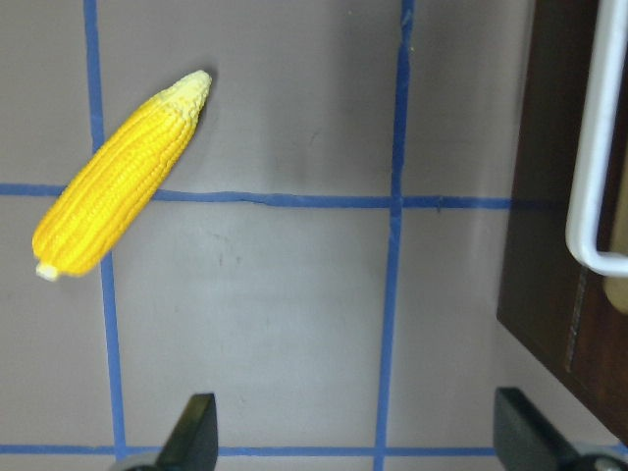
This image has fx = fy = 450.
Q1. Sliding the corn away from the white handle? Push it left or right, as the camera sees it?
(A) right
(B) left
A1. B

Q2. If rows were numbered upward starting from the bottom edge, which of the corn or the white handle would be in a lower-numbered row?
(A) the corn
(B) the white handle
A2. A

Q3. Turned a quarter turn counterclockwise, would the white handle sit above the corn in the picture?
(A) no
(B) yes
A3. B

